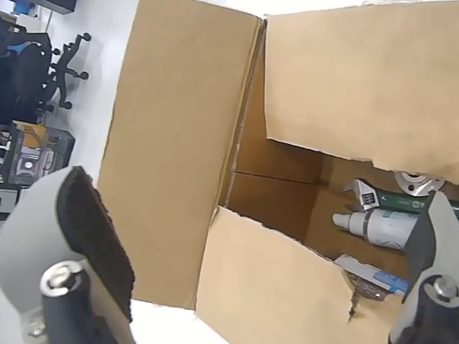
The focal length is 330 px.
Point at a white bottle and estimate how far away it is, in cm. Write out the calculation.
Pixel: (380, 227)
Opposite edges: (371, 243), (376, 209)
Size in pixels = sqrt((376 - 371)^2 + (243 - 209)^2) = 34 px
Physical size ≈ 3.9 cm
Distance = focal length * physical size / size in pixels = 330 * 3.9 / 34 = 37.9 cm
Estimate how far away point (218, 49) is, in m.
0.323
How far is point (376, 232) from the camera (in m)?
0.372
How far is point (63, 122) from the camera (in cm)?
289.2
